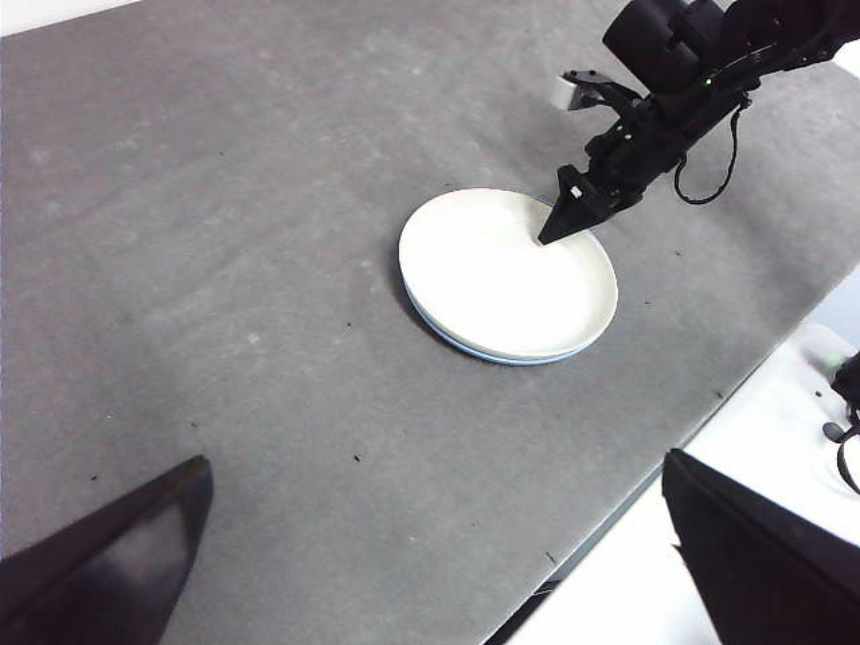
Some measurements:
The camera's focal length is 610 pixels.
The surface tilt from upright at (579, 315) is 81°.
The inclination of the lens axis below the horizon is 56°.
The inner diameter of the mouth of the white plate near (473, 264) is 185 mm.
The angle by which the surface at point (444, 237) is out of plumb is 75°.
